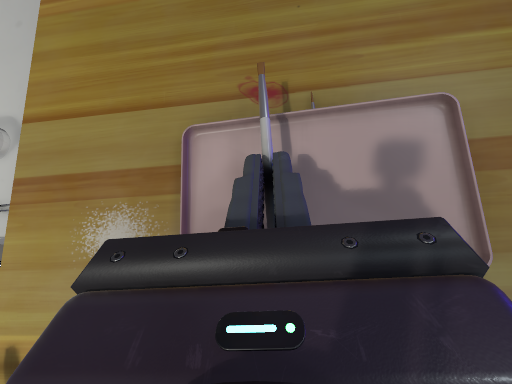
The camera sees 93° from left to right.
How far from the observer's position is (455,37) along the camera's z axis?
8.48 inches

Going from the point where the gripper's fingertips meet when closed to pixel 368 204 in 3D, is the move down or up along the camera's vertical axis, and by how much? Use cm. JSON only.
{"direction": "down", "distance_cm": 2.7}

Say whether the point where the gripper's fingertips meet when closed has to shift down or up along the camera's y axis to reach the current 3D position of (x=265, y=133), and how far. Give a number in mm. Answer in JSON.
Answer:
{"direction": "up", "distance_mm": 23}

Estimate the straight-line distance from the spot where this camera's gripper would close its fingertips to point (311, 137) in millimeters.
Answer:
63

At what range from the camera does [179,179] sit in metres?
0.223

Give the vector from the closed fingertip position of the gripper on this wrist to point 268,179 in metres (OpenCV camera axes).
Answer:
(0.000, 0.009, -0.003)

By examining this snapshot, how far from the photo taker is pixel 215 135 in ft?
0.724

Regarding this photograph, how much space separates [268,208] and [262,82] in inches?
3.63

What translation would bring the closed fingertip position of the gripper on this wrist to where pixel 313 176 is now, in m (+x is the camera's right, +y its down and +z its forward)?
(0.039, 0.005, 0.035)

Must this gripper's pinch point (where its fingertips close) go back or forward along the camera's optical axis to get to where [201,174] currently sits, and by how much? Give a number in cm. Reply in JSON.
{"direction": "forward", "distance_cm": 5.4}

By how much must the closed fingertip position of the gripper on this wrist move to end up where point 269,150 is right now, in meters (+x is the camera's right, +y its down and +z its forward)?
(0.001, -0.011, 0.002)

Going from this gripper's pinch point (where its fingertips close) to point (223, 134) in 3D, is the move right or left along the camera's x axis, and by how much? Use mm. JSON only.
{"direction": "left", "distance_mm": 38}

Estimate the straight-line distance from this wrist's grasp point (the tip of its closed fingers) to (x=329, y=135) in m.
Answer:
0.072

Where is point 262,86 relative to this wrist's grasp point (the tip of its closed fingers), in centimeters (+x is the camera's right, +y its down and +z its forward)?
(-0.4, -5.9, 1.2)

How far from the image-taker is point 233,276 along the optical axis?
6.5cm

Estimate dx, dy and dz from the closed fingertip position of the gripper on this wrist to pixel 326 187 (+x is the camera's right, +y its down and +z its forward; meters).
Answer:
(0.048, 0.014, 0.031)

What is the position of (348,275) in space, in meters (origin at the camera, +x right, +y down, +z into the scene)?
(0.023, 0.021, 0.061)

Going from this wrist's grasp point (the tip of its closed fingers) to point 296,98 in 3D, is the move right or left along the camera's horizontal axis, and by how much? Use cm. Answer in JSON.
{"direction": "right", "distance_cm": 2.9}
